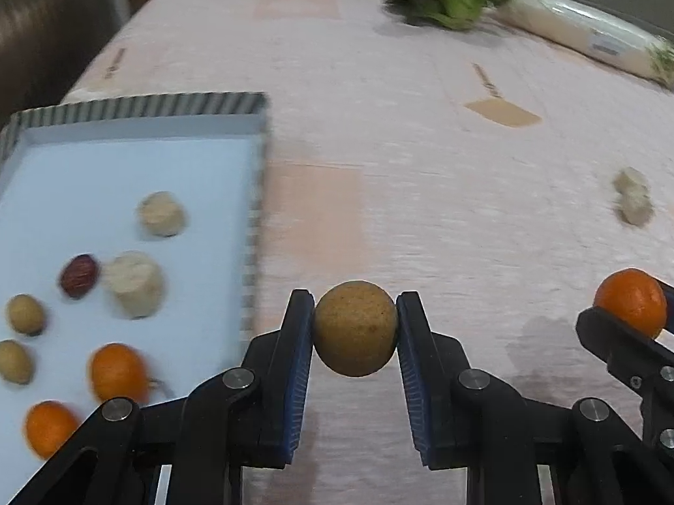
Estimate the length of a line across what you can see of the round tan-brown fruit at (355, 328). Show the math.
Actual span ≈ 2.8 cm
Opposite edges: (355, 280), (355, 376)
Apparent span = 376 - 280 = 96 px
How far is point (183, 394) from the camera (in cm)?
17.1
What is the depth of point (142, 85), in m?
0.329
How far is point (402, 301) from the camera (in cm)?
11.3
